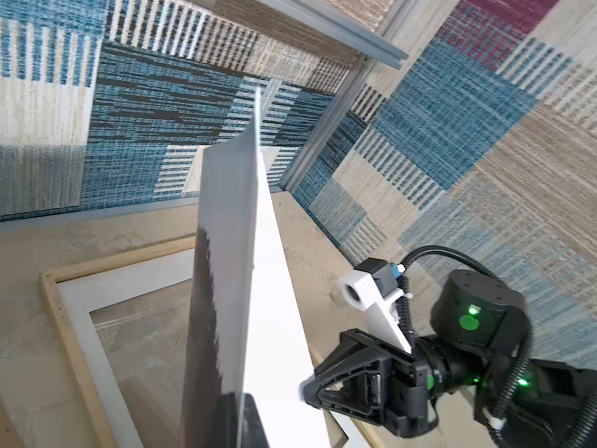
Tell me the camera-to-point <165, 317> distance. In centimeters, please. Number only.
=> 42.8
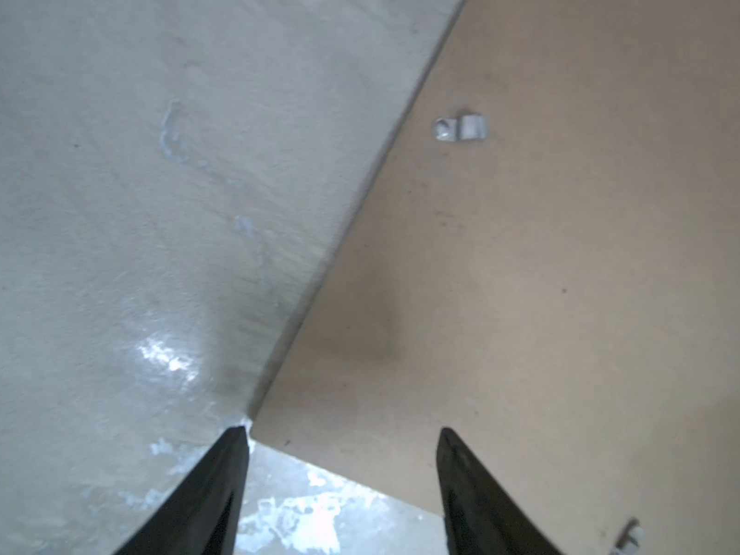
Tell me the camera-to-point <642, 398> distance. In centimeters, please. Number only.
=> 16.4
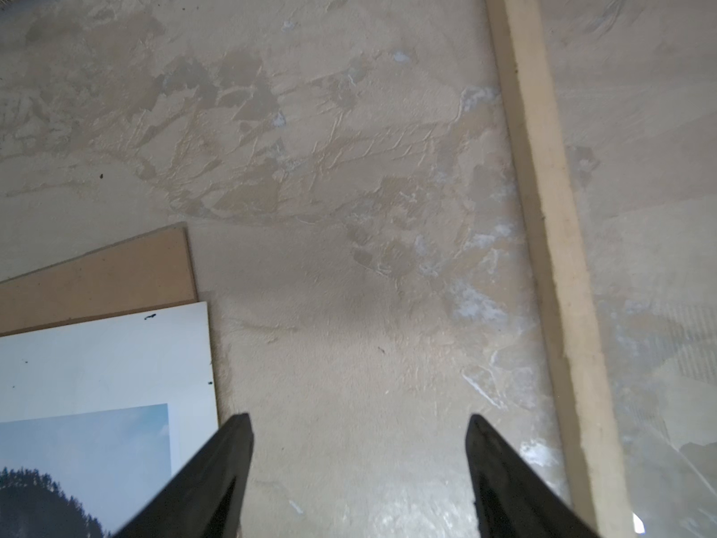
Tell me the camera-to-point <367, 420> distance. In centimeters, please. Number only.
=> 16.0
